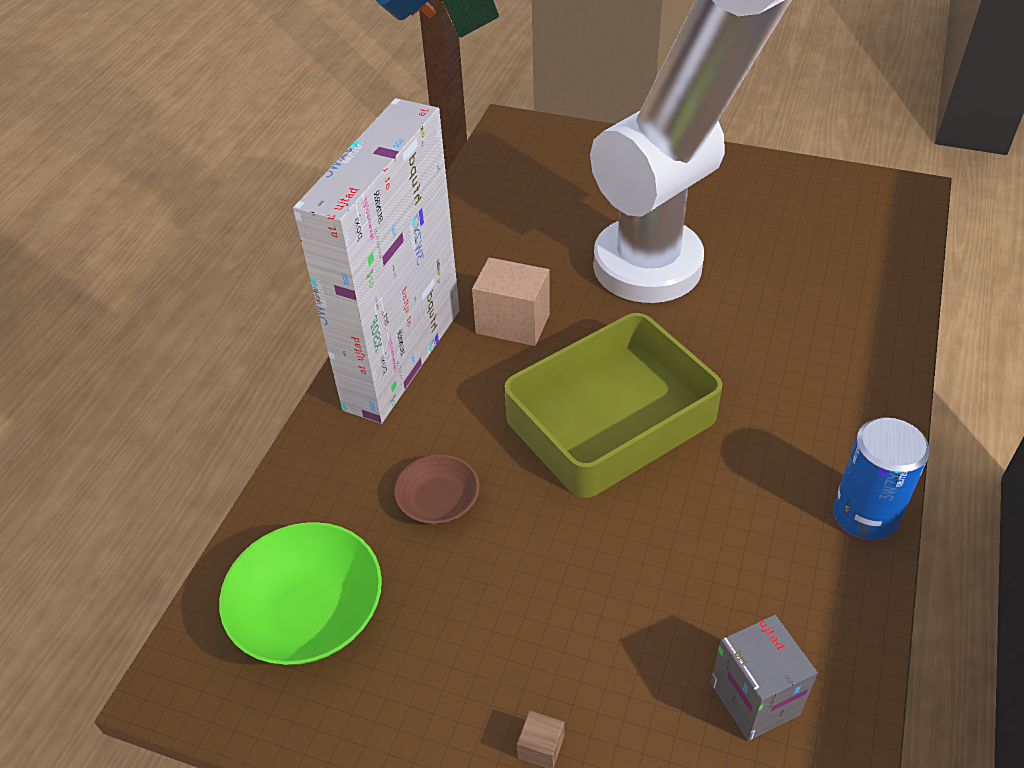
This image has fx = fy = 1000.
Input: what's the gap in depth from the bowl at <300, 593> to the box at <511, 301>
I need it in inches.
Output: 7.2in
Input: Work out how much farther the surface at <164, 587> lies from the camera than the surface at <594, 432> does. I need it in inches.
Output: 23.6in
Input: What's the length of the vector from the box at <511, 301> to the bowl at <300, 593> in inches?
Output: 16.2in
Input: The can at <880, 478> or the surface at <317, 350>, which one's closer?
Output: the can at <880, 478>
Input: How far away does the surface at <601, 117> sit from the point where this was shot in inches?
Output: 86.5in
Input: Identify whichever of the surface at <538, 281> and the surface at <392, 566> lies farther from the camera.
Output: the surface at <538, 281>
